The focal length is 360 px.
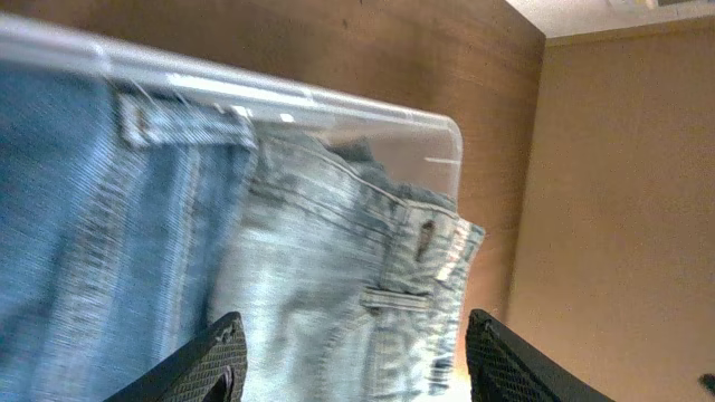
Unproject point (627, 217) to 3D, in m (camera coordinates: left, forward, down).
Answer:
(-0.530, 0.709, 0.030)

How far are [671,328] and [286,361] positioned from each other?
0.796 metres

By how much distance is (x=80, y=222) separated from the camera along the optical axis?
0.377 feet

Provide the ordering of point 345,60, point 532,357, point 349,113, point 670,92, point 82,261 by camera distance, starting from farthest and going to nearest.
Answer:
point 670,92 > point 345,60 > point 349,113 > point 82,261 > point 532,357

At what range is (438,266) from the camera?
0.871 feet

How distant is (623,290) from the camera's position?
721 millimetres

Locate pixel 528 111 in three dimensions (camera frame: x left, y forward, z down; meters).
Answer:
(-0.352, 0.745, -0.188)

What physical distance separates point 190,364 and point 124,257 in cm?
8.1

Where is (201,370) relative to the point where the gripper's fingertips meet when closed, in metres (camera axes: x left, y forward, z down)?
(0.029, -0.025, -0.001)

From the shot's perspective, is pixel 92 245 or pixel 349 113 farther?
pixel 349 113

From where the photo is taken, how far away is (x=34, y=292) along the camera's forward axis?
0.111 meters

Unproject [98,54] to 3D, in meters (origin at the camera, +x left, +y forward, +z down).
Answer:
(0.075, 0.104, -0.043)

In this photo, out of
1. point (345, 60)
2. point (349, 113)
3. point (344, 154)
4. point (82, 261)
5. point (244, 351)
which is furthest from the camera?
point (345, 60)

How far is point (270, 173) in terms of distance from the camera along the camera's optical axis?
7.83 inches

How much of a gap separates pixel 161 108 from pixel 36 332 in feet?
0.269

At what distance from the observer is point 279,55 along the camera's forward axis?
301 mm

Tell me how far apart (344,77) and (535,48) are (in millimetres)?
541

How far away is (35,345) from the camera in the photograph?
116 mm

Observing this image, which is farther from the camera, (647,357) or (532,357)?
(647,357)

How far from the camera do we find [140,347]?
5.69 inches

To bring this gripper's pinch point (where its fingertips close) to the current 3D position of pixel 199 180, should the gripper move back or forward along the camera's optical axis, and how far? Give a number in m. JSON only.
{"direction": "forward", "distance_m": 0.047}

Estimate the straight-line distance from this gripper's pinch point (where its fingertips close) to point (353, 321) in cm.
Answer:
16.5

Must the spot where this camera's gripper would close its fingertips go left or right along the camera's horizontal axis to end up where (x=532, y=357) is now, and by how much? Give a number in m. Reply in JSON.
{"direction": "right", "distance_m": 0.033}

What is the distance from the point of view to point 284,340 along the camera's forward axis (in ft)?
0.713

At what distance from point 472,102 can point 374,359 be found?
43.0 cm

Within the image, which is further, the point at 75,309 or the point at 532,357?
the point at 75,309
